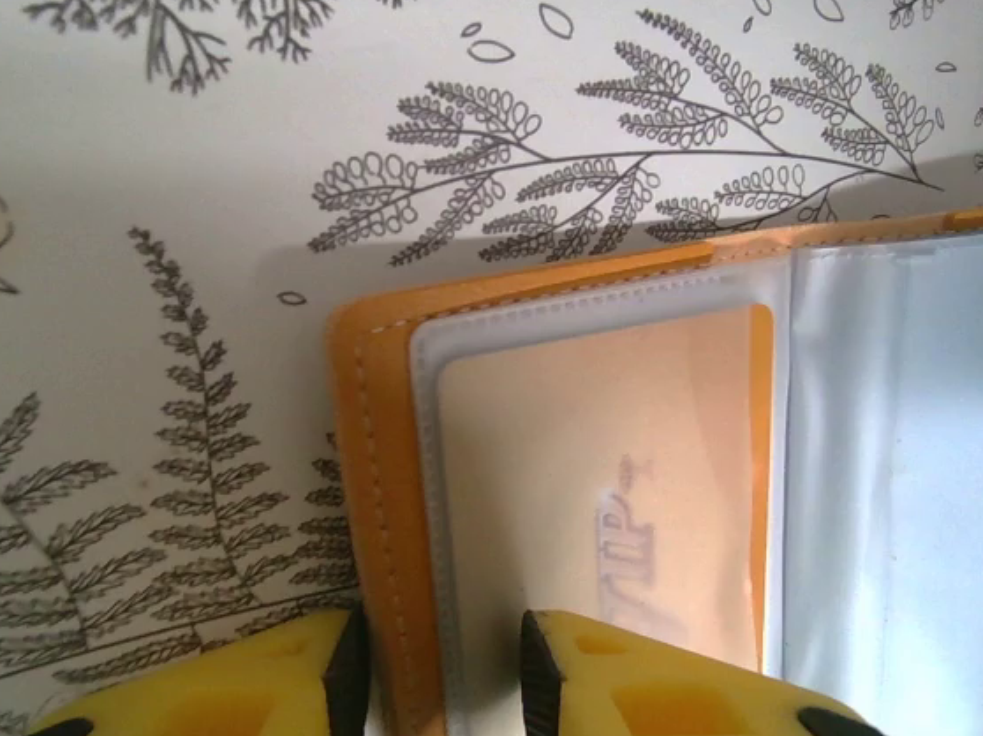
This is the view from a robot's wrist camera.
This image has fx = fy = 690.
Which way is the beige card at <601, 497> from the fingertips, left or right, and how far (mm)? right: 22mm
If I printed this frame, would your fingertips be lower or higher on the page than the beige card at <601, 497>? lower
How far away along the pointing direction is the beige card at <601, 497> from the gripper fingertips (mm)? 11mm
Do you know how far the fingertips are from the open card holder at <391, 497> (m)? 0.024m
